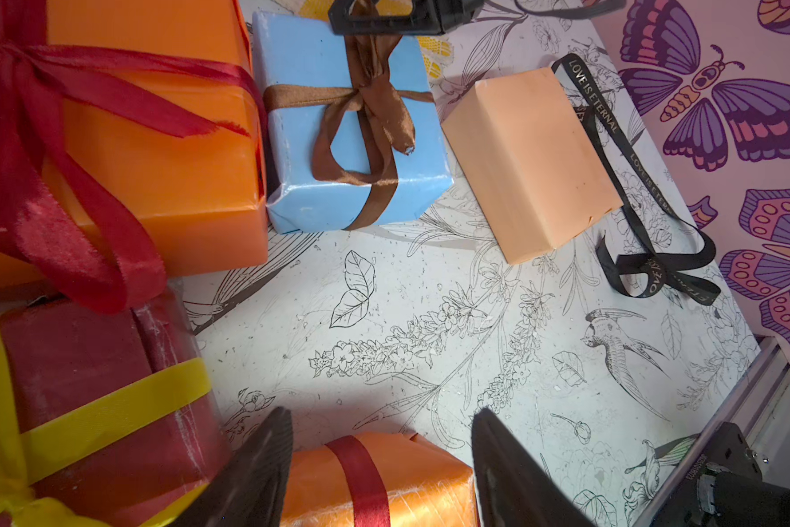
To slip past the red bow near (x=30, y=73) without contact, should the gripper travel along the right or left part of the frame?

right

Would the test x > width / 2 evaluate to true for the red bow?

no

